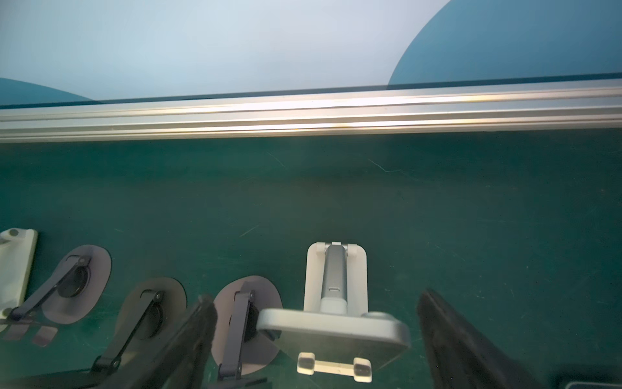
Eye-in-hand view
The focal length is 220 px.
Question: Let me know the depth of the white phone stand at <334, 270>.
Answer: 8 in

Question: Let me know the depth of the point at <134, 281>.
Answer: 10 in

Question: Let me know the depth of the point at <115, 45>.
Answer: 9 in

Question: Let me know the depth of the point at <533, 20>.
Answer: 8 in

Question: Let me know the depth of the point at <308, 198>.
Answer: 11 in

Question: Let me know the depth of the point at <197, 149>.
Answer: 13 in

